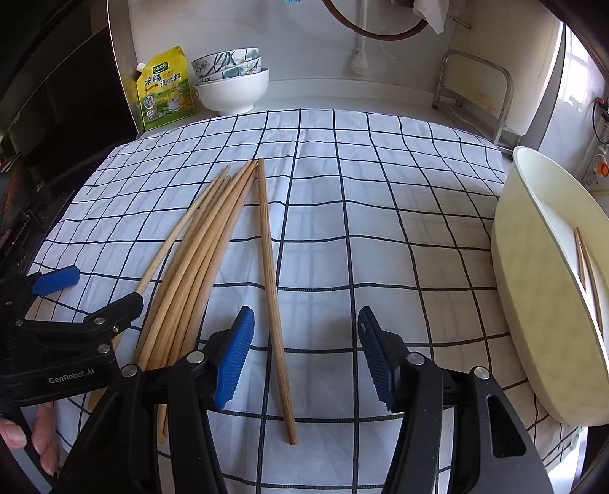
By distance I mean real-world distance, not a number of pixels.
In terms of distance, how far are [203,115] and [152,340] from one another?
1.413 feet

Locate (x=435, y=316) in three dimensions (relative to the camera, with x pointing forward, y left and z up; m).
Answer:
(0.127, -0.081, -0.036)

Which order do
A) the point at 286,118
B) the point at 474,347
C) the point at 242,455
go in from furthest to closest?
the point at 286,118, the point at 474,347, the point at 242,455

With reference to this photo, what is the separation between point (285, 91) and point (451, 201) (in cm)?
39.4

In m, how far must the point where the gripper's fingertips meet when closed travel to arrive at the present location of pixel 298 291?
0.022

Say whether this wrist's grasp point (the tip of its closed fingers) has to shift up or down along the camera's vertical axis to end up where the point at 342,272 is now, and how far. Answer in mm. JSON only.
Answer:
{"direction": "up", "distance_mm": 28}

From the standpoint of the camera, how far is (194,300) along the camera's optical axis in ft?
0.436

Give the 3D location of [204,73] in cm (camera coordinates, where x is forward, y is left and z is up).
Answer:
(25.2, 15.8, 29.0)

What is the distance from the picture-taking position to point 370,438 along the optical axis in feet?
0.287

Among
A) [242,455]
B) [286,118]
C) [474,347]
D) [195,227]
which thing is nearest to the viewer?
[242,455]

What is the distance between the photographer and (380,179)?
0.210 m

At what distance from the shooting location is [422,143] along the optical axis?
261 mm

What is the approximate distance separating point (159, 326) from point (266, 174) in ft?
0.540

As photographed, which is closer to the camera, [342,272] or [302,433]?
[302,433]

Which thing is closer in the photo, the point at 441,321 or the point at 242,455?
the point at 242,455

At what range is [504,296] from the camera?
0.117 meters

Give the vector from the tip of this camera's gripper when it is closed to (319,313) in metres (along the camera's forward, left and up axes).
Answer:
(0.004, -0.007, 0.005)

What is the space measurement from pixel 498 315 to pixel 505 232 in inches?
2.36

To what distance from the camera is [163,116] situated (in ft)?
1.160

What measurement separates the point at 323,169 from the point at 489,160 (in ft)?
0.873

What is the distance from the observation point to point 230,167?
0.224 meters

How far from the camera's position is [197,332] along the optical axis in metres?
0.125

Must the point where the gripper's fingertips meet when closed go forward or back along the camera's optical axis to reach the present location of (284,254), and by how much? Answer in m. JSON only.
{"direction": "forward", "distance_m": 0.030}

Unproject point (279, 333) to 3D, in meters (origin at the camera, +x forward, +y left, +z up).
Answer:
(0.125, 0.015, -0.041)

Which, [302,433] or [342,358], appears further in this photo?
[342,358]

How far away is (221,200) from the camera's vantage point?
0.179 m

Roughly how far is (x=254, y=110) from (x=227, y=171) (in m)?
0.225
